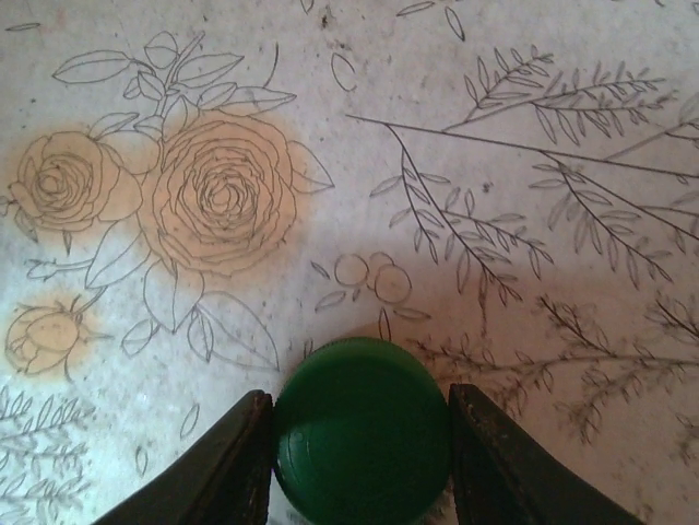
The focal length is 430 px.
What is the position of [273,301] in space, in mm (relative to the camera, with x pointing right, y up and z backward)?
(-19, -8, -103)

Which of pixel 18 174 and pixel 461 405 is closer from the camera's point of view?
pixel 461 405

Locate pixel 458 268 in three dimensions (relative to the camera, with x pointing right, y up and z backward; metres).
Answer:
(0.026, 0.000, -0.102)

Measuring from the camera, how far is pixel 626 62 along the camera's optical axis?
0.103m

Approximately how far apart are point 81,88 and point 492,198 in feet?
0.355

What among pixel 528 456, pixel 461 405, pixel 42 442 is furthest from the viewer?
pixel 42 442

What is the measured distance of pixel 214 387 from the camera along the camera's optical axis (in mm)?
103

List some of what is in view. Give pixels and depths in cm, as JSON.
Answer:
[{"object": "green cap", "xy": [360, 416], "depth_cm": 8.6}]

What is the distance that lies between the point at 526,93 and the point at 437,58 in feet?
0.078

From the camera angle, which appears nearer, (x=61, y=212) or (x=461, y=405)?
(x=461, y=405)

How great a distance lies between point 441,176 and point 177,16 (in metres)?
0.080

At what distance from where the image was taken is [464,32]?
0.347 ft

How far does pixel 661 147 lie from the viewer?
102 mm

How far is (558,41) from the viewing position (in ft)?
0.343

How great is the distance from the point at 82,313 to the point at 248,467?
62 mm

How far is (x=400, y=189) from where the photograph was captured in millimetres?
104

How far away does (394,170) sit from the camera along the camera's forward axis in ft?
0.342

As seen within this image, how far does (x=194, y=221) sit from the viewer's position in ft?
0.346
